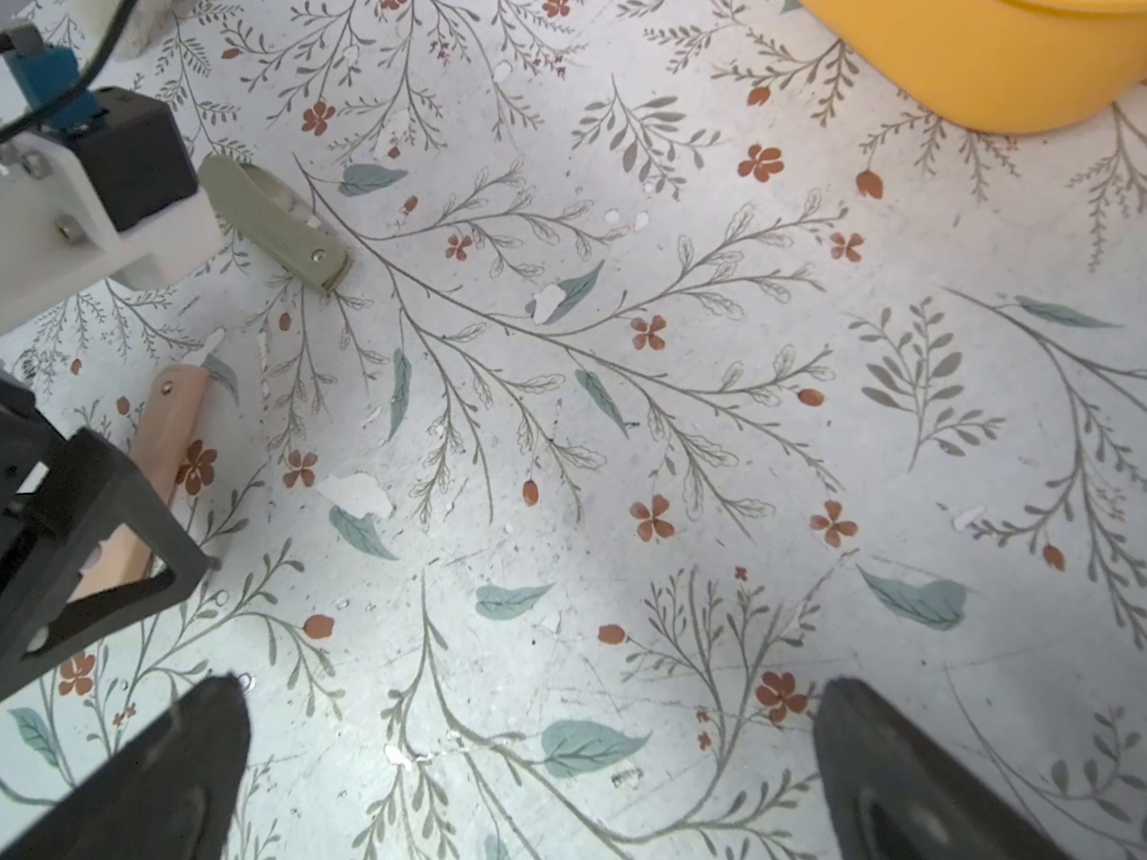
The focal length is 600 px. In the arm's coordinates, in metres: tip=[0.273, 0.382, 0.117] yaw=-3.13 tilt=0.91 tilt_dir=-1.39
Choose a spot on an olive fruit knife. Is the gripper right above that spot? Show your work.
Olive fruit knife: pixel (276, 225)
Where the gripper would land: (605, 696)
Gap right in the picture ≈ -0.136 m
Gap up in the picture ≈ 0.173 m
Picture right, in the arm's axes = (cos(yaw), sin(yaw)) = (cos(-3.13), sin(-3.13)) = (-1.000, -0.012)
Picture up, in the arm's axes = (-sin(yaw), cos(yaw)) = (0.012, -1.000)
Move = gap right × picture right + gap up × picture up = -0.136 × (-1.000, -0.012) + 0.173 × (0.012, -1.000) = (0.138, -0.171) m
New position = tip + move = (0.273, 0.382) + (0.138, -0.171) = (0.411, 0.211) m
Length of the move = √(0.138² + (-0.171)²) = 0.220 m
Lined up (within 0.02 m)? 0.220 ≥ 0.02, so no
